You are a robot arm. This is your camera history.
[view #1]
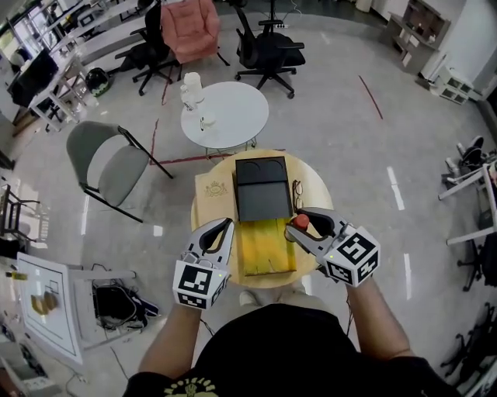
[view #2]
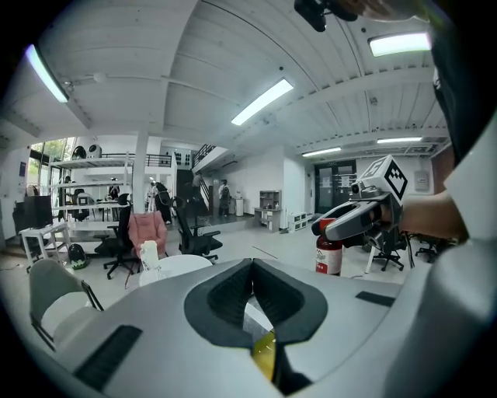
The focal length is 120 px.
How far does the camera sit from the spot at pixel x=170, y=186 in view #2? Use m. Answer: 4.86 meters
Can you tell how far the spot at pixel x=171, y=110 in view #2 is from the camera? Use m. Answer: 1.74 meters
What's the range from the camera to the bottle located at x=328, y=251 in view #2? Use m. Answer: 0.17 meters
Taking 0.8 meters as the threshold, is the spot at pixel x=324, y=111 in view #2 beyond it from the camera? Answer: Yep
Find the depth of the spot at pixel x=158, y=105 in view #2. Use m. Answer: 1.51 meters
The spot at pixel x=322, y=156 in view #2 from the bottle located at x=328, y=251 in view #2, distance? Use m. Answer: 5.24 meters
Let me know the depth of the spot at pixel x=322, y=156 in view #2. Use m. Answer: 4.20 meters
